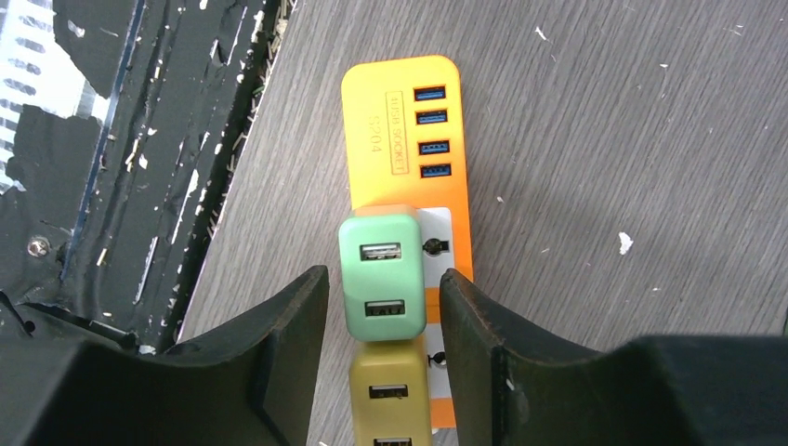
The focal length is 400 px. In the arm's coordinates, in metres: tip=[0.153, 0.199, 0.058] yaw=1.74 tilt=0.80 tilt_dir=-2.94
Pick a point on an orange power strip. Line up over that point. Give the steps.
Orange power strip: at (400, 93)
Where the gripper would land: (380, 276)
Gap right in the picture ≈ 0.007 m
Gap up in the picture ≈ 0.071 m
Picture right, in the arm's axes = (cos(yaw), sin(yaw)) = (cos(1.74), sin(1.74)) = (-0.168, 0.986)
Picture up, in the arm's axes = (-sin(yaw), cos(yaw)) = (-0.986, -0.168)
Move = gap right · picture right + gap up · picture up = 0.007 · (-0.168, 0.986) + 0.071 · (-0.986, -0.168) = (-0.071, -0.005) m
Target = tip + move = (0.153, 0.199) + (-0.071, -0.005) = (0.082, 0.194) m
Distance to move = √((-0.071)² + (-0.005)²) = 0.071 m
Lined up to begin with (within 0.02 m)? 0.071 ≥ 0.02, so no
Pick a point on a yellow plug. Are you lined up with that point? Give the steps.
Yellow plug: at (389, 392)
Where the gripper would land: (380, 276)
Gap right in the picture ≈ 0.004 m
Gap up in the picture ≈ -0.033 m
Picture right, in the arm's axes = (cos(yaw), sin(yaw)) = (cos(1.74), sin(1.74)) = (-0.168, 0.986)
Picture up, in the arm's axes = (-sin(yaw), cos(yaw)) = (-0.986, -0.168)
Move = gap right · picture right + gap up · picture up = 0.004 · (-0.168, 0.986) + (-0.033) · (-0.986, -0.168) = (0.032, 0.009) m
Target = tip + move = (0.153, 0.199) + (0.032, 0.009) = (0.185, 0.208) m
Distance to move = √(0.032² + 0.009²) = 0.033 m
Lined up (within 0.02 m)? 0.033 ≥ 0.02, so no
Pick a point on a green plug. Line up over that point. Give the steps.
Green plug: at (381, 229)
Where the gripper would land: (380, 276)
Gap right in the picture ≈ 0.002 m
Gap up in the picture ≈ 0.019 m
Picture right, in the arm's axes = (cos(yaw), sin(yaw)) = (cos(1.74), sin(1.74)) = (-0.168, 0.986)
Picture up, in the arm's axes = (-sin(yaw), cos(yaw)) = (-0.986, -0.168)
Move = gap right · picture right + gap up · picture up = 0.002 · (-0.168, 0.986) + 0.019 · (-0.986, -0.168) = (-0.019, -0.001) m
Target = tip + move = (0.153, 0.199) + (-0.019, -0.001) = (0.134, 0.198) m
Distance to move = √((-0.019)² + (-0.001)²) = 0.019 m
Lined up to begin with (within 0.02 m)? 0.019 < 0.02, so yes
